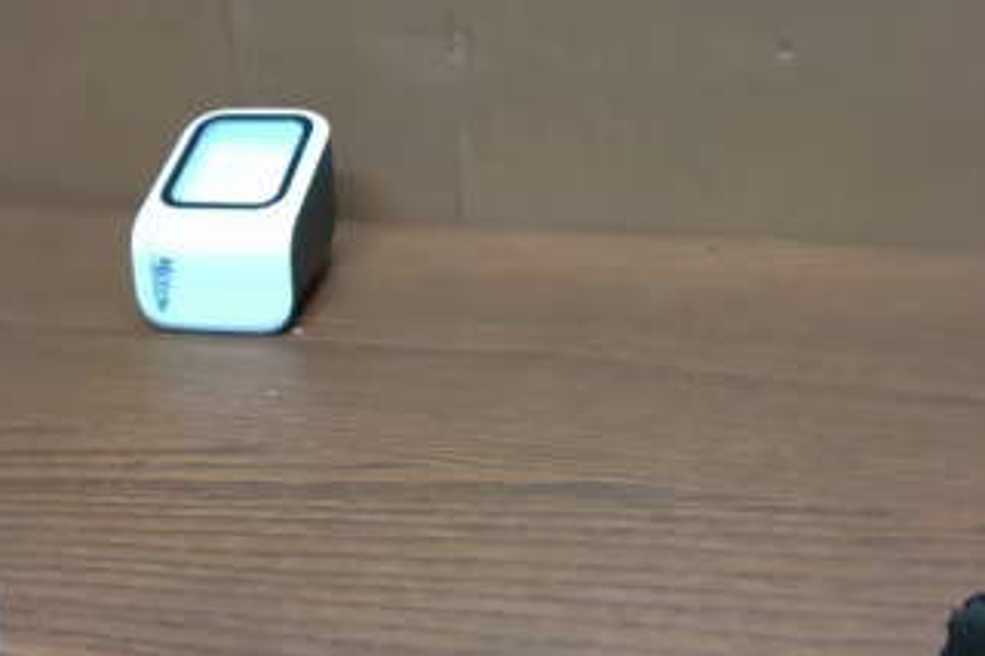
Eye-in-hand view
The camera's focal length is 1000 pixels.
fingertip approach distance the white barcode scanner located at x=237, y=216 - 40.9 centimeters
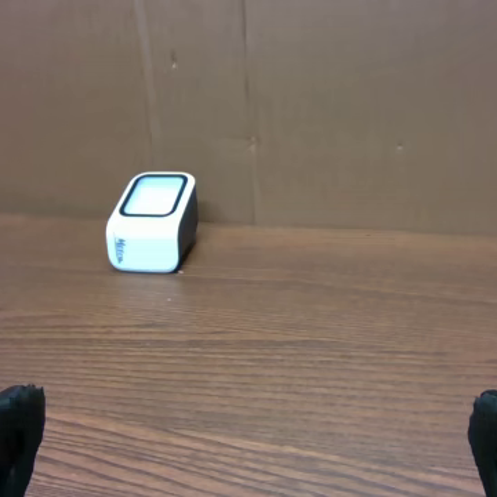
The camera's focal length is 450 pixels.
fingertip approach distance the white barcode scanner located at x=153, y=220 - 40.9 centimeters
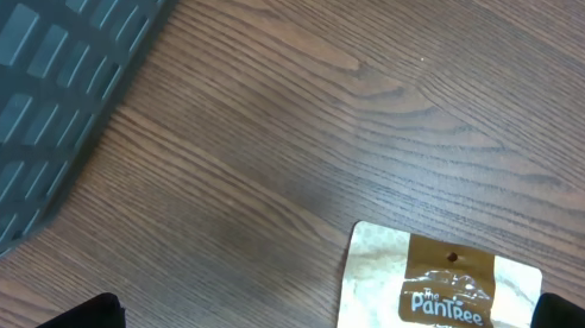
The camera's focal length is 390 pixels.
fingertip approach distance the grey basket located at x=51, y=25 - 11.5 centimeters
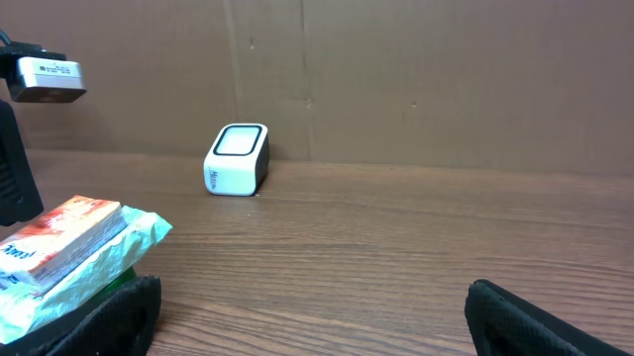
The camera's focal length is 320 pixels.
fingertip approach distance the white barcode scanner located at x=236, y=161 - 40.2 centimeters
